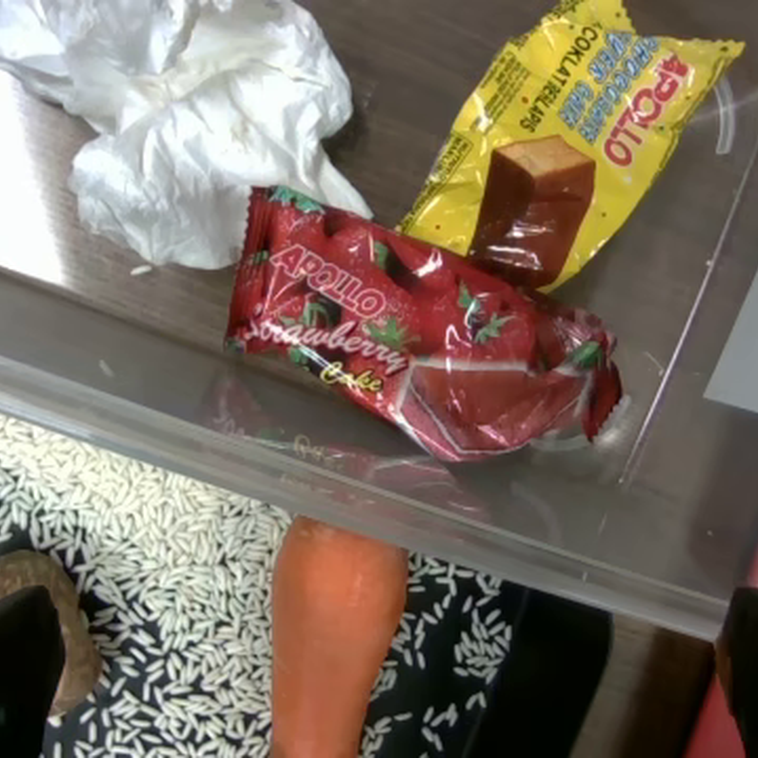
Input: Gripper-frame vertical error to the yellow wrapper at (x=590, y=93)?
Output: up by 6.1 cm
Input: How big is the gap between the gripper tips and the red wrapper at (x=468, y=358)?
Output: approx. 10.1 cm
Input: What side-to-side motion aligns the claw with the yellow wrapper at (x=590, y=93)?
Output: right by 5.4 cm
Input: Camera-to-yellow wrapper at (x=590, y=93) range?
Output: approx. 18.6 cm
